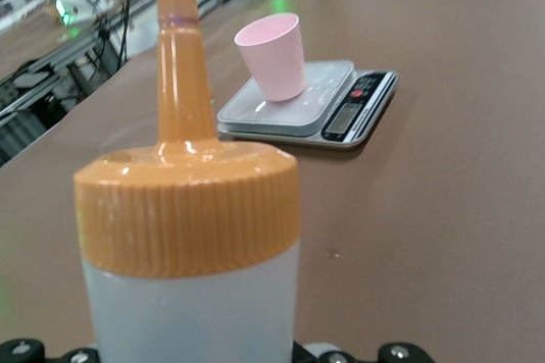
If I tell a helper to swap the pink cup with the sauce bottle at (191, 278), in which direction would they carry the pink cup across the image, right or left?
Left.

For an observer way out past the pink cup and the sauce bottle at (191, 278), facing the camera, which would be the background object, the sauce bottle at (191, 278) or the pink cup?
The sauce bottle.

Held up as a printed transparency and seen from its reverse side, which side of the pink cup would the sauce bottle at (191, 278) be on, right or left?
Right.

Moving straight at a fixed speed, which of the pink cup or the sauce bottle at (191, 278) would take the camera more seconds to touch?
The pink cup.

